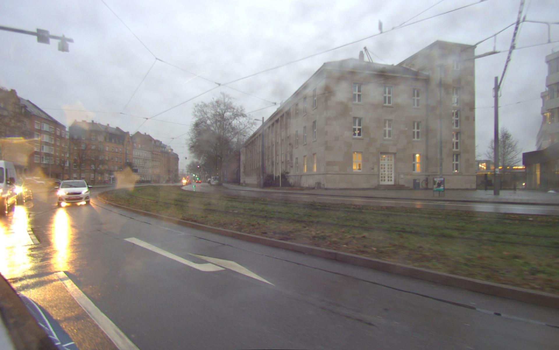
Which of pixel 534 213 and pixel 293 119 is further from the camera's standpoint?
pixel 293 119

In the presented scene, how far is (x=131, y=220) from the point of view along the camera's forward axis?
1039 cm

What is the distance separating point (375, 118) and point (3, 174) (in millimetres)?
29356

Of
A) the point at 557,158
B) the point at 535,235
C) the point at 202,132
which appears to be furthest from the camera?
the point at 202,132

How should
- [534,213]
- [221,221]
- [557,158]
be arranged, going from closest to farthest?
[221,221] < [534,213] < [557,158]

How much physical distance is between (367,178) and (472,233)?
933 inches

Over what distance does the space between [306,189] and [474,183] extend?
60.2 feet

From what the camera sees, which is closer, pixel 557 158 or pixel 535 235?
pixel 535 235

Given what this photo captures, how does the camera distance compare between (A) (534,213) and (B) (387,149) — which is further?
(B) (387,149)

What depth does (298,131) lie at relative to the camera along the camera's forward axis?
3783 cm

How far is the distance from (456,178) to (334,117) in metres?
14.7

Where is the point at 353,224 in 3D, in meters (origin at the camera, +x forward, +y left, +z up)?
(8.66, -2.33, -1.45)

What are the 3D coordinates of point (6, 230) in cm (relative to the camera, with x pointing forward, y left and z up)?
(867, 802, -163)

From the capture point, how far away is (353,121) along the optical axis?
30786mm

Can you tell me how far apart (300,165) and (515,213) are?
26890mm

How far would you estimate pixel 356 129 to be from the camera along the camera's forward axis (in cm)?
3487

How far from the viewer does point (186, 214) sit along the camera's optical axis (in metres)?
11.2

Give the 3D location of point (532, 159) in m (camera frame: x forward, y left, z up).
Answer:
(44.75, -39.65, 2.14)

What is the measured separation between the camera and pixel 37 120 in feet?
233

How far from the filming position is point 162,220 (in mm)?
9988

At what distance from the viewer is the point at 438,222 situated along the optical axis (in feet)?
29.4

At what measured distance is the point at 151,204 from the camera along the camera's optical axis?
16.4 m

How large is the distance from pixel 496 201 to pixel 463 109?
1965 centimetres
